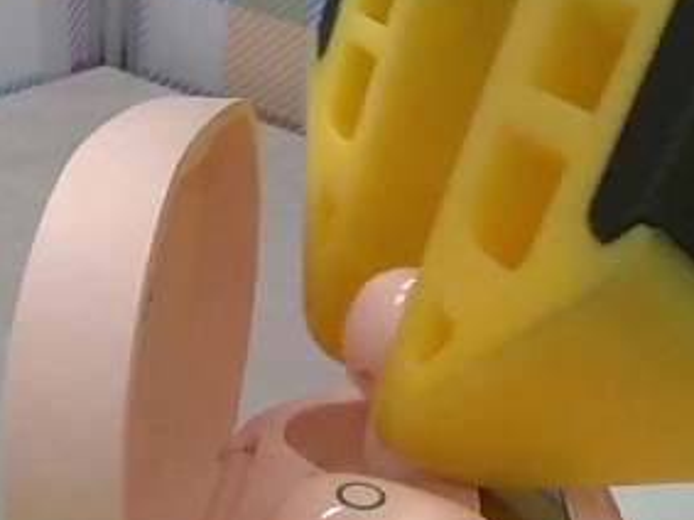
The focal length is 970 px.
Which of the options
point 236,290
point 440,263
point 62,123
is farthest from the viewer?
point 62,123

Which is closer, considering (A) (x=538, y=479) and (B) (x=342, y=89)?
(A) (x=538, y=479)

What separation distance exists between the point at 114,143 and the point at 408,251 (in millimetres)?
42

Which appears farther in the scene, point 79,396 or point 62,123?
point 62,123

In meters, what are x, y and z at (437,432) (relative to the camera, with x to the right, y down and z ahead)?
(0.008, 0.015, 0.082)

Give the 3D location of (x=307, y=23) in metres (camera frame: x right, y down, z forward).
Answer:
(-0.033, -0.209, 0.860)

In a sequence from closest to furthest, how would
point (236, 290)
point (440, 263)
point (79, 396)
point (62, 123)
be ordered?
point (79, 396), point (440, 263), point (236, 290), point (62, 123)

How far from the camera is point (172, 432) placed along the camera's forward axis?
8.3cm

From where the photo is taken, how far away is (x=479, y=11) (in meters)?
0.095

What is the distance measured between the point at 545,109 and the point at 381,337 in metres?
0.029

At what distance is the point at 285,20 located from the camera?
87.1cm

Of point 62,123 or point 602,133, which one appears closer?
point 602,133

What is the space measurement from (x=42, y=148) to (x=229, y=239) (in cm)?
68.3

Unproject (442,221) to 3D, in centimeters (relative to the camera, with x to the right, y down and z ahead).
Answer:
(0.8, -0.3, 8.1)

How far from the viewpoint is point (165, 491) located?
0.252 feet

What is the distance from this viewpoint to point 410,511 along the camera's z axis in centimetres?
7.5

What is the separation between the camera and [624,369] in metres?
0.068

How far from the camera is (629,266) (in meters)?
0.060

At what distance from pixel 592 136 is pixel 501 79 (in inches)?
0.58

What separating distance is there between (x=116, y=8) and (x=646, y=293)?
0.927m

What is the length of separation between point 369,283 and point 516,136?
0.085ft

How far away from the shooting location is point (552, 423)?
0.250 ft

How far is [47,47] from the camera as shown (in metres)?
0.901
